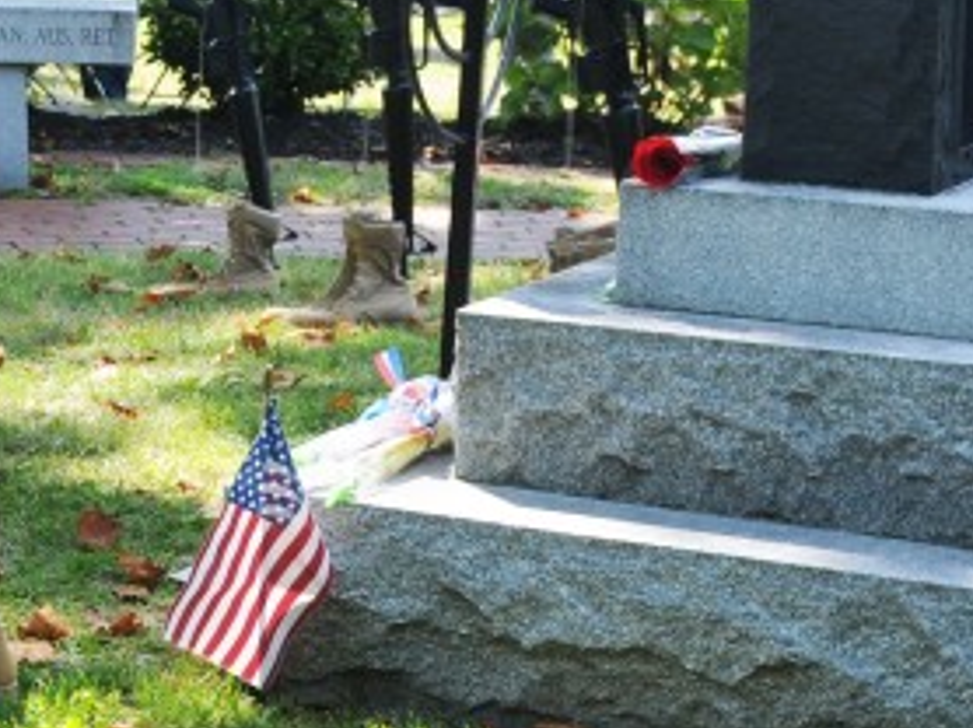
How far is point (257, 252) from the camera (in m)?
9.195
